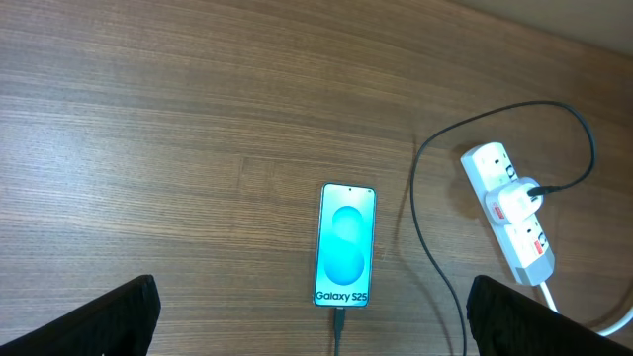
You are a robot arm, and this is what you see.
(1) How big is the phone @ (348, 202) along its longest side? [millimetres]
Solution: 145 millimetres, roughly.
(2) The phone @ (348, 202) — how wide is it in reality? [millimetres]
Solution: Close to 69 millimetres.
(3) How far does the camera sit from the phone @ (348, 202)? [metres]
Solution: About 0.398 metres.
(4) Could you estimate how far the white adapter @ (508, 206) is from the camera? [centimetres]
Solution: Maybe 40.7 centimetres.
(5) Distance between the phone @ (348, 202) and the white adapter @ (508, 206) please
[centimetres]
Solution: 20.6 centimetres
